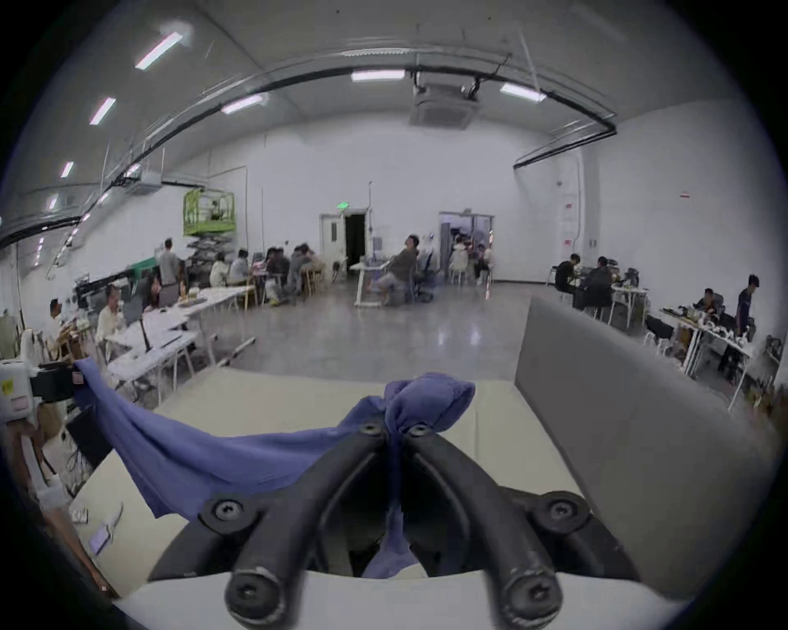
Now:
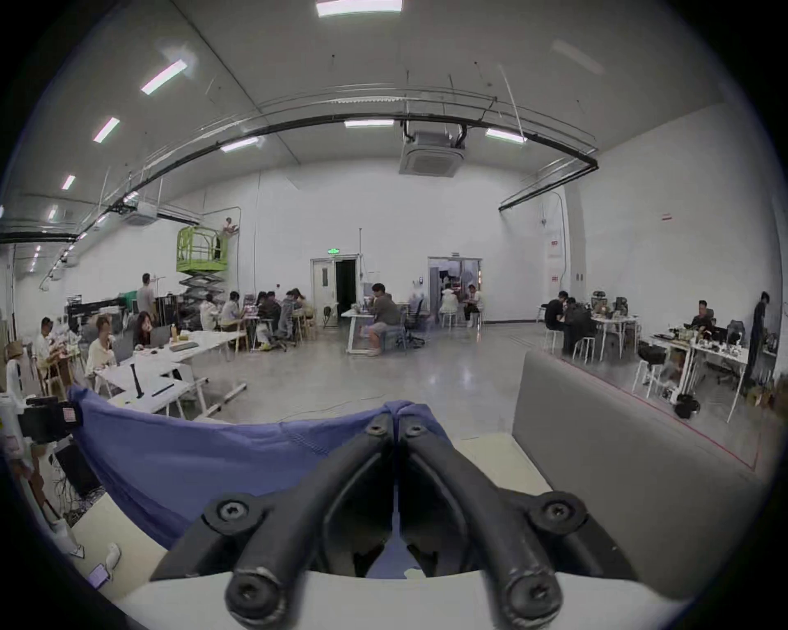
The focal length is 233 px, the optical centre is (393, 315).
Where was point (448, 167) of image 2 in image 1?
[460, 120]
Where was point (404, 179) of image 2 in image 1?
[415, 131]
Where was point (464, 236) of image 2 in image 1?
[476, 192]
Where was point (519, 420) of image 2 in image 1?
[523, 368]
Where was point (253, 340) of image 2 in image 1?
[263, 296]
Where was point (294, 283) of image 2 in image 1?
[302, 238]
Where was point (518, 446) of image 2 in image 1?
[521, 395]
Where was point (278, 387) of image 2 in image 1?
[287, 339]
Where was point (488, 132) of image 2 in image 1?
[502, 87]
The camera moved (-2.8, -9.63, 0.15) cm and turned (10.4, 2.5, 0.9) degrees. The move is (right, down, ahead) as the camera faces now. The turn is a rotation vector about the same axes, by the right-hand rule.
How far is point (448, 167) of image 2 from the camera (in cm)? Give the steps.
Match in image 1: (460, 120)
Lens distortion: too large to triangulate
Depth by eye ≈ 335.3 cm
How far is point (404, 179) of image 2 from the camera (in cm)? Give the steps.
Match in image 1: (415, 131)
Lens distortion: too large to triangulate
Depth by eye ≈ 632.4 cm
